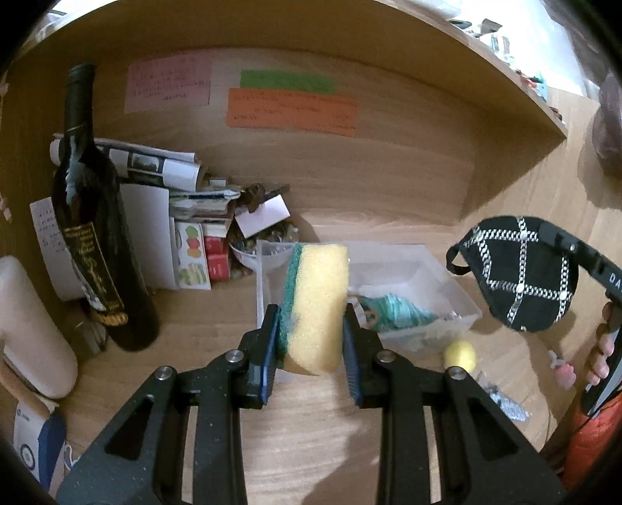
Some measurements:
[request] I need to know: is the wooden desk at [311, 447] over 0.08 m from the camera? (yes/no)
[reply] Yes
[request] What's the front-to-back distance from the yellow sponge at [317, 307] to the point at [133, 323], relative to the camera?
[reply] The gap is 0.084 m.
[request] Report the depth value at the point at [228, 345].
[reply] It's roughly 0.247 m from the lens.
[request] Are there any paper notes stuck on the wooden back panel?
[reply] Yes, there are.
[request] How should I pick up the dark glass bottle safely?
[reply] Grip it firmly around the body and keep it upright so it doesn't slip or knock things over.
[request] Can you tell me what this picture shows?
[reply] A black two-jawed gripper holds a yellow and green sponge in front of a wooden shelf area with a dark bottle, papers, a clear plastic bin and other odds and ends, while another gripper at the right holds a black patterned item.
